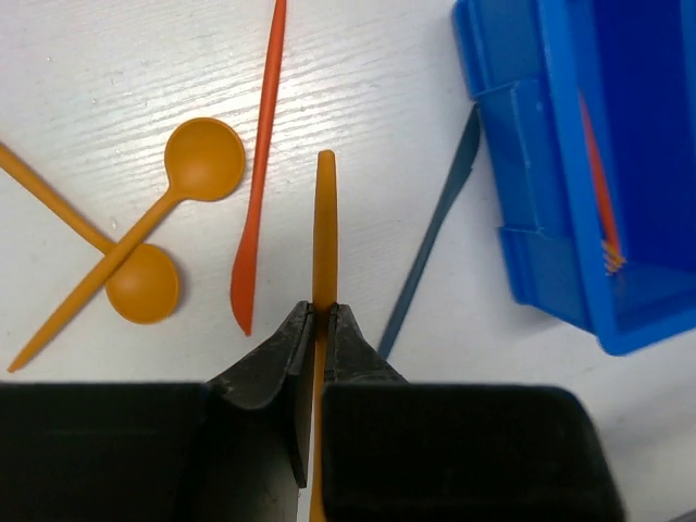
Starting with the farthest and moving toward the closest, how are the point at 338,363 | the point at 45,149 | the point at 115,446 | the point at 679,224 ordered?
the point at 679,224
the point at 45,149
the point at 338,363
the point at 115,446

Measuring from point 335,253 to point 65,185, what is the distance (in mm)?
171

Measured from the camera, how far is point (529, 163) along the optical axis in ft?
0.673

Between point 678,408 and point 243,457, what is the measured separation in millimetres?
391

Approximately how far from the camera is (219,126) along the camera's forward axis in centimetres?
21.8

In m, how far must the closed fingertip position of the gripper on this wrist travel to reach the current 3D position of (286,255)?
0.107

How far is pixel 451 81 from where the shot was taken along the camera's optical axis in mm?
250

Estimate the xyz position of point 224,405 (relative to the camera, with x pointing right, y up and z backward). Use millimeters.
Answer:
(-11, -14, -41)

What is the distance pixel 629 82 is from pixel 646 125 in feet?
0.090

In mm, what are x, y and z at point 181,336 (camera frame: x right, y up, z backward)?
(-93, -42, -249)

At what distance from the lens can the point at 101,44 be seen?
8.50 inches

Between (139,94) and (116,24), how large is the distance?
35 mm

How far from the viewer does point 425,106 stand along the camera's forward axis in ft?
0.821

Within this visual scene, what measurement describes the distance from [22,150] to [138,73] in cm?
7.2

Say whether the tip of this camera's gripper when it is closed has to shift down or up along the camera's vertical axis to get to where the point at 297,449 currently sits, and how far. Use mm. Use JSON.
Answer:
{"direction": "down", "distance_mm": 20}

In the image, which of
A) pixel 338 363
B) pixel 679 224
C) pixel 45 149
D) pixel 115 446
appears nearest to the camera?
pixel 115 446

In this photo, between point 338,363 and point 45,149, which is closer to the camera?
point 338,363

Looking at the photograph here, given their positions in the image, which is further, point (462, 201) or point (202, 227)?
point (462, 201)

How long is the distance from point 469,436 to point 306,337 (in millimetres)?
79

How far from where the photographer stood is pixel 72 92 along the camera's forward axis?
21.7 cm

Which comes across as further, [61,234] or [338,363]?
[61,234]

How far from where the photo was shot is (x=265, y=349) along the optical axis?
0.326ft

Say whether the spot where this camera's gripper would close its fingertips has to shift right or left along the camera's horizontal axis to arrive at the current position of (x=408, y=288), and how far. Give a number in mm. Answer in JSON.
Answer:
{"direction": "right", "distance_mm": 48}

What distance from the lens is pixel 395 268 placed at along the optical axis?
264mm

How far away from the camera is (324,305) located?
14.2 centimetres

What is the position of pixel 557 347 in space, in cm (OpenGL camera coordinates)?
(15.1, -5.7, -29.5)

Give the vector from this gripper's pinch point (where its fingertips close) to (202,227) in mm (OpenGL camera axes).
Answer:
(-72, 38, -91)
